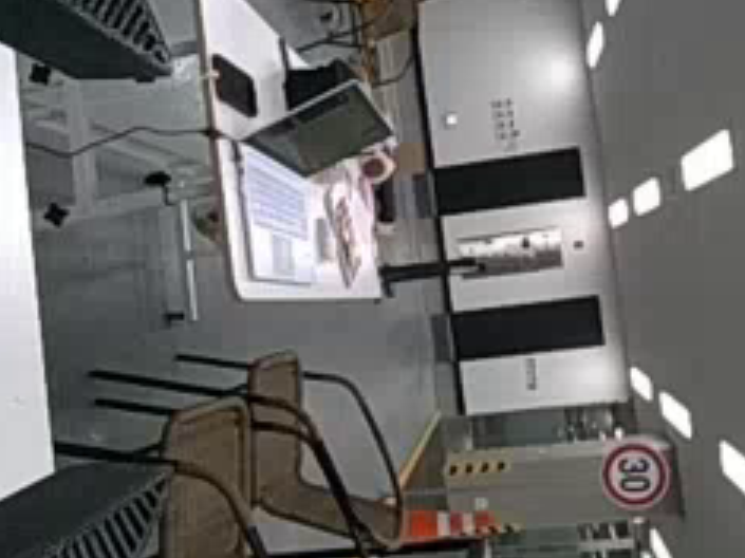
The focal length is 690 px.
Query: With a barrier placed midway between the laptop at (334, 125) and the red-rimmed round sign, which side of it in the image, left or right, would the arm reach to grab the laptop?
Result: left
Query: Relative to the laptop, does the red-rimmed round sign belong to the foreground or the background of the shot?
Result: the background
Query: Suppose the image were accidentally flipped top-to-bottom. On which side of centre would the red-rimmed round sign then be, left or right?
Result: right
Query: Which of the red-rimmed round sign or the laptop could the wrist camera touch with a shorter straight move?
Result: the laptop
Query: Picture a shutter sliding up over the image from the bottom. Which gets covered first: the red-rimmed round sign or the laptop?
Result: the red-rimmed round sign
